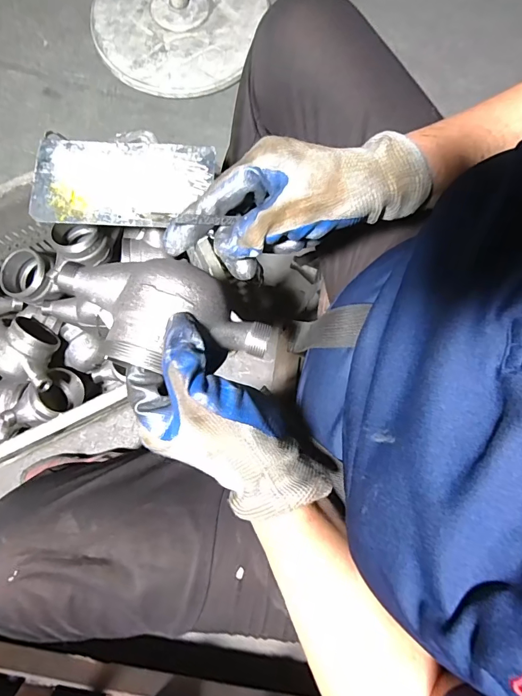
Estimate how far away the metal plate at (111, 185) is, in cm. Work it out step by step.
Edge pixels: (35, 164), (213, 180)
Physical size ≈ 23.8 cm
Size in pixels = √((213 − 35)² + (180 − 164)²) = 179 px
Focal length ≈ 420 px
Depth = focal length × physical size ÷ size in pixels = 420 × 23.8 ÷ 179 = 55.8 cm
